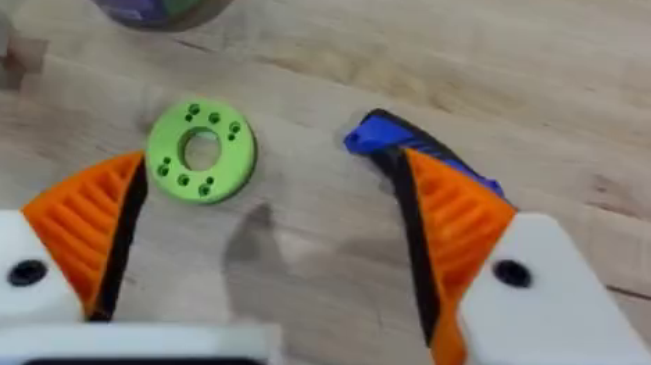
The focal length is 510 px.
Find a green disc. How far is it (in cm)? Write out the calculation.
Position in the image: (197, 115)
Edges: (149, 138), (252, 164)
Apparent size = √((252 − 149)² + (164 − 138)²) = 106 px
Physical size ≈ 9.0 cm
Depth = focal length × physical size / apparent size = 510 × 9.0 / 106 = 43.3 cm
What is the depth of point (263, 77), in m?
0.452
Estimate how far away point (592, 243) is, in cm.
39.8
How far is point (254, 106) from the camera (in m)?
0.447
